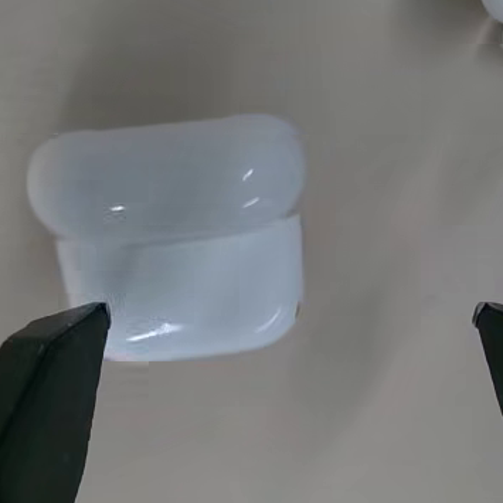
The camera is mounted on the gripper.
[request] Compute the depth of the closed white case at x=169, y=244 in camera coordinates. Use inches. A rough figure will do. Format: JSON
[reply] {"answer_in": 4}
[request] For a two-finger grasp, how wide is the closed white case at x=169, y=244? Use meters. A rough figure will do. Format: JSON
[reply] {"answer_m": 0.05}
